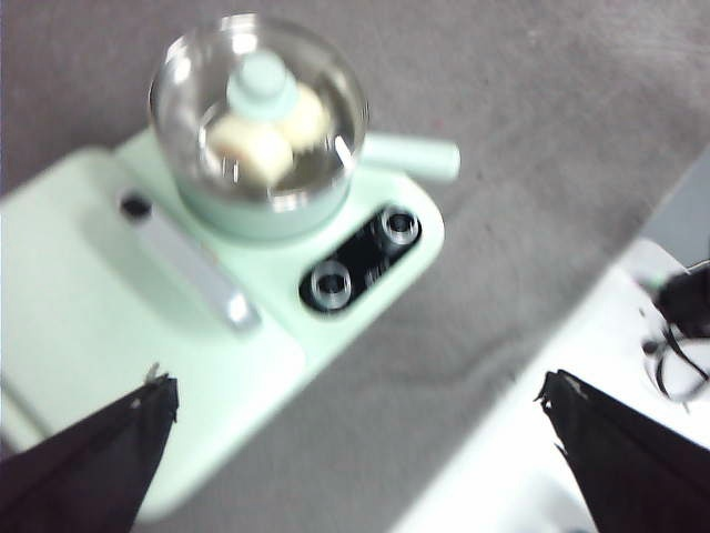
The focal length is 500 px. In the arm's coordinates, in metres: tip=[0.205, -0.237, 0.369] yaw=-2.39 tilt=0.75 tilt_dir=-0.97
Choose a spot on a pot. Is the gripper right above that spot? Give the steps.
Pot: pixel (189, 97)
Going straight down, the gripper lands at: (312, 450)
Error right in the picture ≈ -0.106 m
Error up in the picture ≈ 0.247 m
Picture right, in the arm's axes = (cos(yaw), sin(yaw)) = (cos(-2.39), sin(-2.39)) = (-0.731, -0.683)
Picture up, in the arm's axes = (-sin(yaw), cos(yaw)) = (0.683, -0.731)
Move = error right * picture right + error up * picture up = -0.106 * (-0.731, -0.683) + 0.247 * (0.683, -0.731) = (0.246, -0.108) m
New position = tip + move = (0.205, -0.237) + (0.246, -0.108) = (0.451, -0.345) m
Distance to move = sqrt(0.246^2 + (-0.108)^2) = 0.269 m
Lined up (within 0.02 m)? 0.269 >= 0.02, so no
